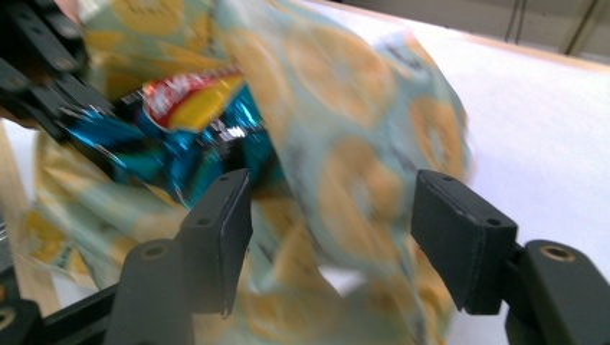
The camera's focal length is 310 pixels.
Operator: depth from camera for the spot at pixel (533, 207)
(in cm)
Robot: 22.6 cm
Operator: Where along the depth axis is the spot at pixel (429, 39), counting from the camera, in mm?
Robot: 424 mm
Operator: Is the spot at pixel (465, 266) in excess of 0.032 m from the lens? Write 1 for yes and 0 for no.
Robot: 1
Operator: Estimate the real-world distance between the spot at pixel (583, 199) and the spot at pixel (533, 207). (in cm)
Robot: 3.8 cm
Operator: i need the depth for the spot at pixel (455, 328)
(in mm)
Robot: 176 mm
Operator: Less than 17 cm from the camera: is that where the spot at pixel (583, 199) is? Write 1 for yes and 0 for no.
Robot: 0
